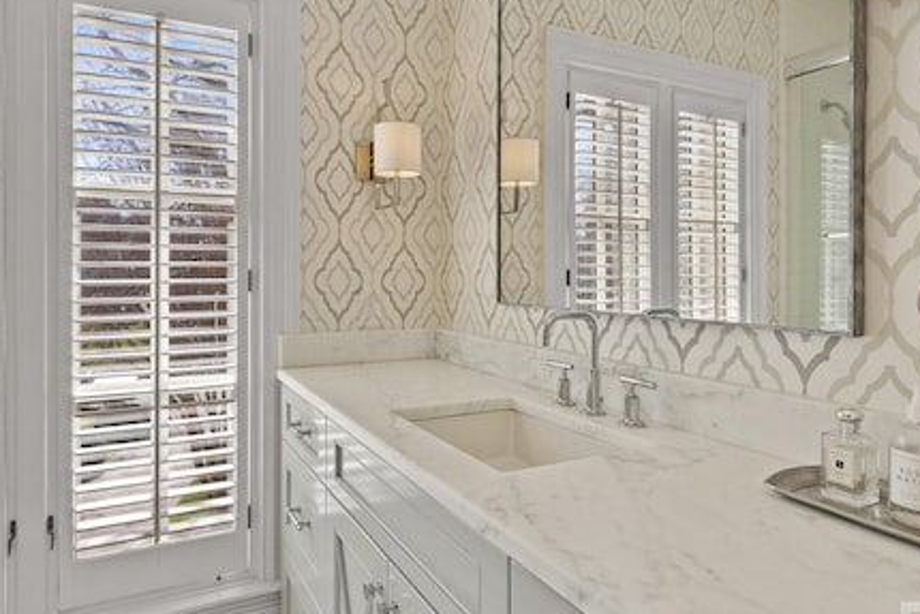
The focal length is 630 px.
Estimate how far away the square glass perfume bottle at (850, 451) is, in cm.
91.9
